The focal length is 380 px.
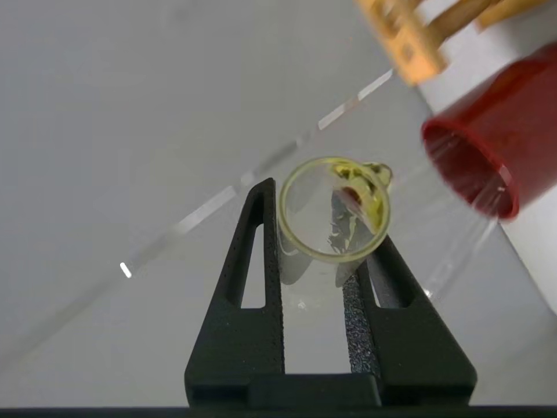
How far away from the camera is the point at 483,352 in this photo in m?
0.50

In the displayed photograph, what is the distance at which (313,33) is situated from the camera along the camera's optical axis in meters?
0.40

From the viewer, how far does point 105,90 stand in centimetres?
38.5

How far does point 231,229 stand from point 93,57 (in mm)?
230

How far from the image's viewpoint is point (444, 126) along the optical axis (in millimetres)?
248

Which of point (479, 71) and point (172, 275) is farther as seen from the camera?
point (172, 275)

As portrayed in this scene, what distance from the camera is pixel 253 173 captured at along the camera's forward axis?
0.42 metres

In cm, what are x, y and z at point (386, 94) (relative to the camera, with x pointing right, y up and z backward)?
(12.2, 13.0, -42.3)

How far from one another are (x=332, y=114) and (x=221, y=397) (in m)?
0.39

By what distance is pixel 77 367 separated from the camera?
0.44 meters

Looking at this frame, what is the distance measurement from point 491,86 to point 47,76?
0.40 m

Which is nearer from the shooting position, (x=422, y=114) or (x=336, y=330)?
(x=422, y=114)

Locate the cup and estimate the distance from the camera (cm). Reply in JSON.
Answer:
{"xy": [527, 128], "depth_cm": 20.5}

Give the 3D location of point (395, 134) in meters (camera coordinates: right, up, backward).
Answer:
(0.135, 0.086, -0.433)

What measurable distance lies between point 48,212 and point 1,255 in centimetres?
7.1

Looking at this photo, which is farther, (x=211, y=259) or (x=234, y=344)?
(x=211, y=259)

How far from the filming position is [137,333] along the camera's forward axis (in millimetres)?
438

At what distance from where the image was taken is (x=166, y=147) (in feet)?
1.32
